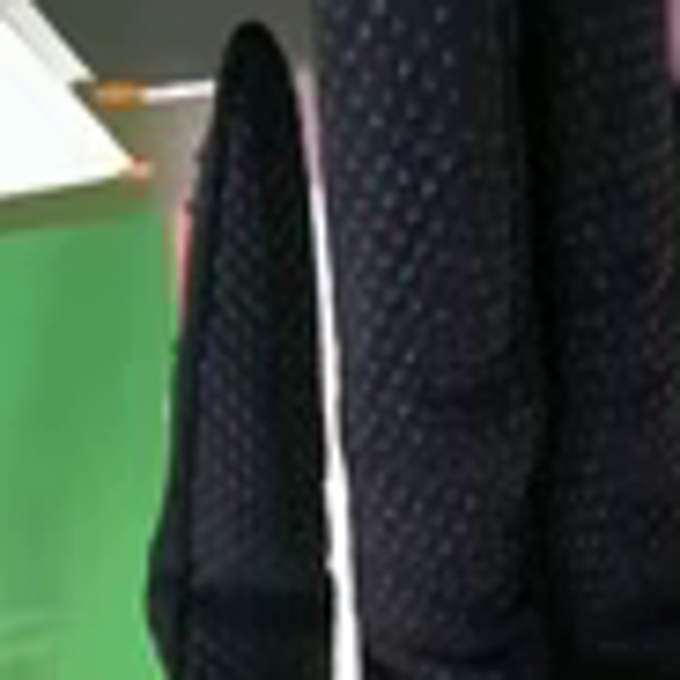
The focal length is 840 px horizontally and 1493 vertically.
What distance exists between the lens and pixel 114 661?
111.3 cm

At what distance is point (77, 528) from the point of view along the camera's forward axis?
3.640 ft

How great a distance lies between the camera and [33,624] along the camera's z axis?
1.108 m

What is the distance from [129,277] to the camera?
110.7 cm

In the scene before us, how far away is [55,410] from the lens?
110.8 centimetres

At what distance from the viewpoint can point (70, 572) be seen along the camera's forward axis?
110.9cm
